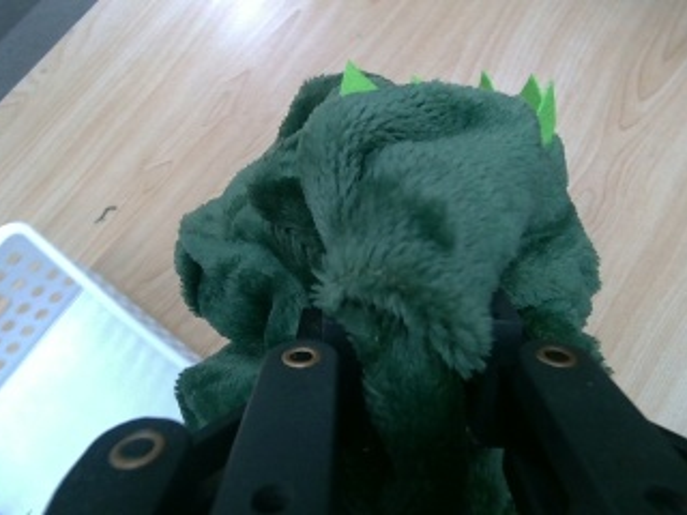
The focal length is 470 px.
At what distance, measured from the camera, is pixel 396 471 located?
0.249ft

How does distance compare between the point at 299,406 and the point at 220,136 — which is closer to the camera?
the point at 299,406

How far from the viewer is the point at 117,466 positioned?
0.057 meters

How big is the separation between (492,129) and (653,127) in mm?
295

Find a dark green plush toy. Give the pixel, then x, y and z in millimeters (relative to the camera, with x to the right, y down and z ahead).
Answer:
(404, 215), at (10, -7, 78)

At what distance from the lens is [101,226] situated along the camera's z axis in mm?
359

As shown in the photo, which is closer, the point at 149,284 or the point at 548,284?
the point at 548,284

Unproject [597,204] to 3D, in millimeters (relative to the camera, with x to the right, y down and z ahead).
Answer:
(167, -35, 301)

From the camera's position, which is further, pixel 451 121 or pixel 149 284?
pixel 149 284

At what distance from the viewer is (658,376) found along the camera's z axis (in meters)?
0.263

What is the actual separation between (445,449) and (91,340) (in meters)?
0.318

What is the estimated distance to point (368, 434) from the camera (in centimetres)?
7.8

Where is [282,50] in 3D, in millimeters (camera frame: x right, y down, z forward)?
(-51, -172, 387)

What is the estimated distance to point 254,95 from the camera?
0.376 metres

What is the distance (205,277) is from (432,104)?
0.082m

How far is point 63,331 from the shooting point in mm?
331

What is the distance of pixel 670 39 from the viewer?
1.087 feet

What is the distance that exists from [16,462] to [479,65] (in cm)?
42.6
